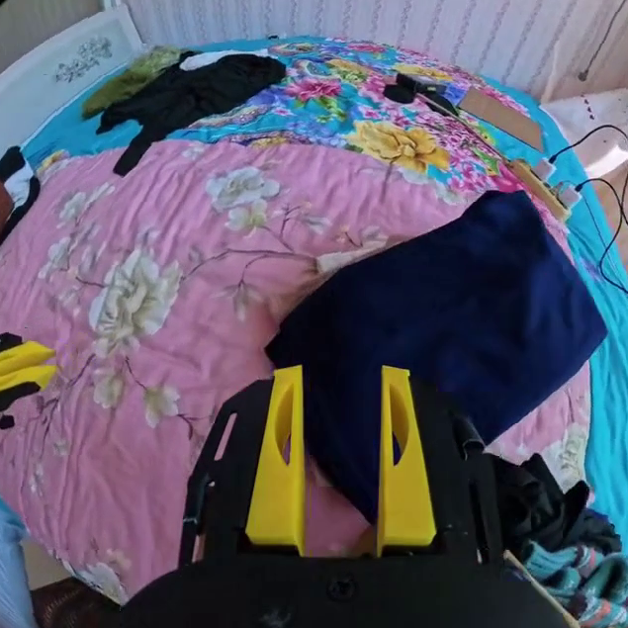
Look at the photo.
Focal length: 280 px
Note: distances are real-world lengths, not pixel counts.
The straight-line distance between point (548, 196) and point (319, 138) is 51.1 cm.
A string stretched from point (181, 248) to point (317, 336) would measure 25.0 cm.
The direct distance between point (360, 141) and point (348, 125) works out to 6.8 cm.
Looking through the camera, point (227, 243) is about 36.1 cm away.
By my estimate, point (360, 141) is 48.5 cm from the camera.
